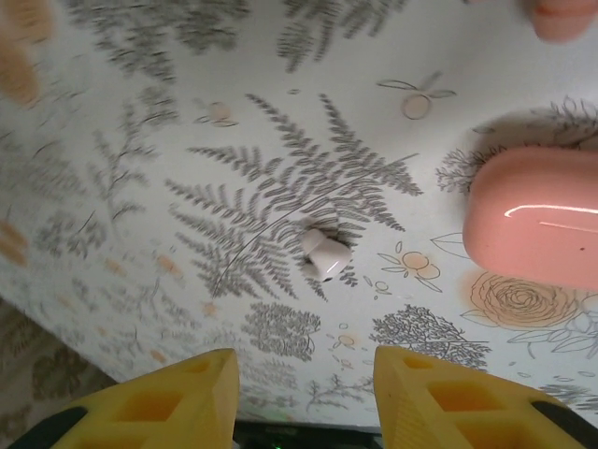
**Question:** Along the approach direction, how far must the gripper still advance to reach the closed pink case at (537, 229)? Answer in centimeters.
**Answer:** 2.1 cm

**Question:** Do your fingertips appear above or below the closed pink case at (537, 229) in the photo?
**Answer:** below

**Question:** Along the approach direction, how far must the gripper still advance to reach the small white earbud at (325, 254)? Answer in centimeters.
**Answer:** 6.5 cm

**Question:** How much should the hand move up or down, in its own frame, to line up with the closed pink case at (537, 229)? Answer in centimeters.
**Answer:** up: 2.7 cm

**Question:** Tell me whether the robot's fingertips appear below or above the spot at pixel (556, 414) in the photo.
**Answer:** above

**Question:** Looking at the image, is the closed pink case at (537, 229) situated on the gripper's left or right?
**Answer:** right

